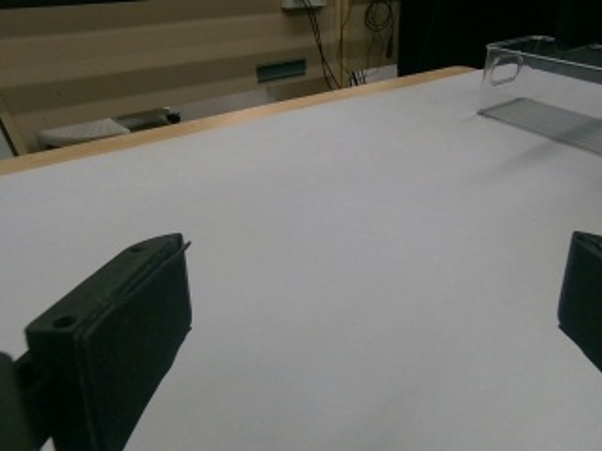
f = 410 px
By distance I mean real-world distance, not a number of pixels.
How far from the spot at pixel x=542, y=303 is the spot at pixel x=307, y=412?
13.8 cm
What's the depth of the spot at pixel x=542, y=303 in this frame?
21.0 cm
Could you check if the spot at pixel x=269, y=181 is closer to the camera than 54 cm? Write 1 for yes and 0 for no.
1
